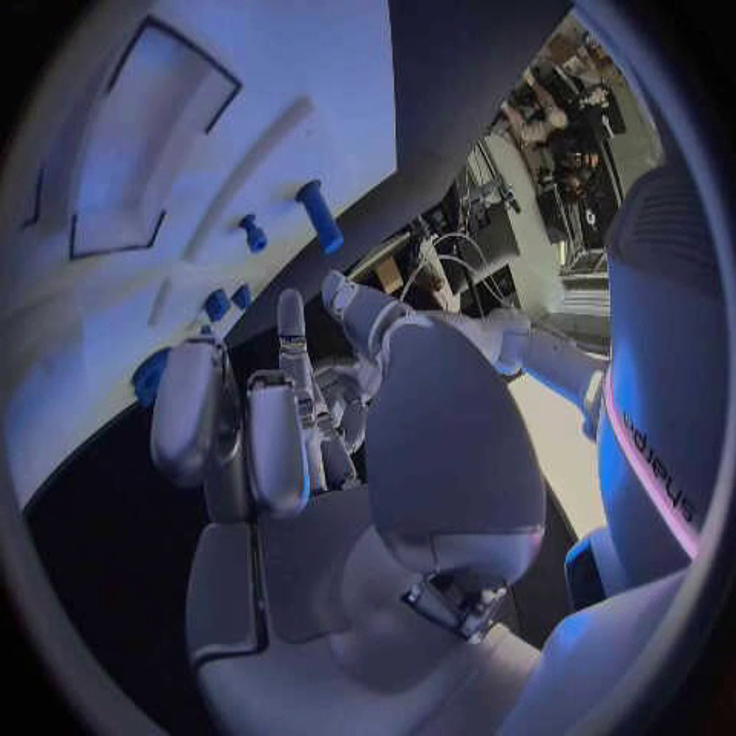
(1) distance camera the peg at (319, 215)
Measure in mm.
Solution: Around 130 millimetres.
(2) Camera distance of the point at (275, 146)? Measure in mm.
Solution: Approximately 80 millimetres.
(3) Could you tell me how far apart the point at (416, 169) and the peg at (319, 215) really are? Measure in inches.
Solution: Best guess: 7.6 inches.
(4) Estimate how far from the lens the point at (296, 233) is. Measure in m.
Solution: That's 0.195 metres.
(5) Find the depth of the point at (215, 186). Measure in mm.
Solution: Its depth is about 75 millimetres.
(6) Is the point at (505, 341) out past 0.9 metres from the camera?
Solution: no
